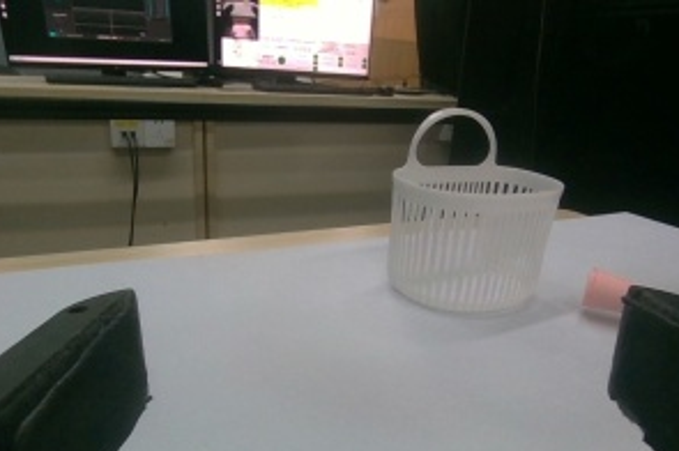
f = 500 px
The true width of the basket is 4.9 inches.
The depth at the basket is 13.7 inches.
